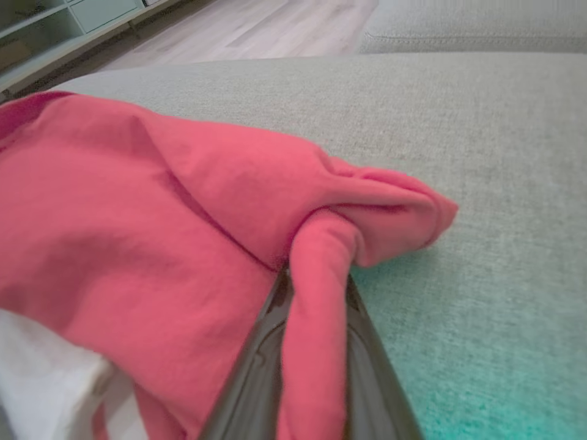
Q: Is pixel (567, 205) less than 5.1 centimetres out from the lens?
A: No.
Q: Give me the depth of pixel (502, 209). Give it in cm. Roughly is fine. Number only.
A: 11
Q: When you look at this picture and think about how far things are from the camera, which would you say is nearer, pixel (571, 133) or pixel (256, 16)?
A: pixel (571, 133)
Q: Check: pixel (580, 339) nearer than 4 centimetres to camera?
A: No.
